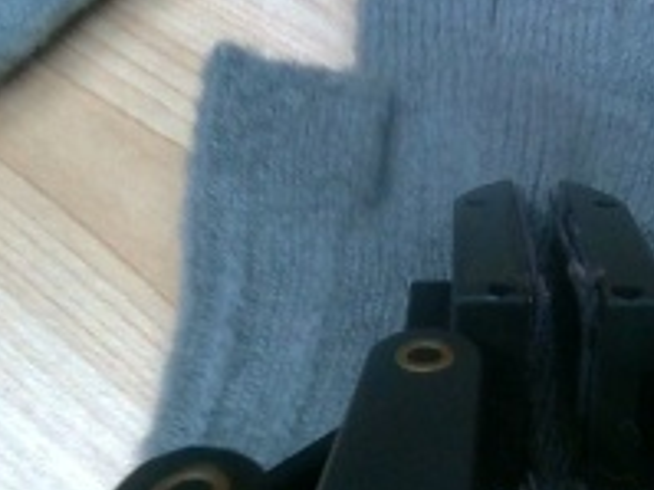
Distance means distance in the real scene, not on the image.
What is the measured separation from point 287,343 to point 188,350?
0.034m

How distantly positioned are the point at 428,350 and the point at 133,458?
2.67 inches

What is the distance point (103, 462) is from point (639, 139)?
9.4 centimetres

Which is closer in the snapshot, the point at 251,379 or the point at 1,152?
the point at 251,379

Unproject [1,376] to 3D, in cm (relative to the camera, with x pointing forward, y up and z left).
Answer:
(12.8, -2.1, 5.2)

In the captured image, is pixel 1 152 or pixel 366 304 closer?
pixel 366 304

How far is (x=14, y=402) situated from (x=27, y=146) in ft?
0.153

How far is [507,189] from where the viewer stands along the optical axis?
0.091m

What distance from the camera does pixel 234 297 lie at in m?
0.096

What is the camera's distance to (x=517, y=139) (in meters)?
0.094

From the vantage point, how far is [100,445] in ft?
0.398

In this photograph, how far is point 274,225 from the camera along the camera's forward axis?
0.096 meters

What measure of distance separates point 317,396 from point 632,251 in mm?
42

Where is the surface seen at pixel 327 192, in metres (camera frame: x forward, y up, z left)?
(0.095, 0.007, 0.000)

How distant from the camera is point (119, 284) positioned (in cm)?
13.0

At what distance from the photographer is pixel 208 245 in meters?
0.101

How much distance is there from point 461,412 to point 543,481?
0.027m

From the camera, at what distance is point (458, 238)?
81 millimetres

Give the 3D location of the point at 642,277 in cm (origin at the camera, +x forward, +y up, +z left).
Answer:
(6.9, -0.3, -3.2)

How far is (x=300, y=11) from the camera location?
0.142 metres

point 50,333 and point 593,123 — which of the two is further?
point 50,333
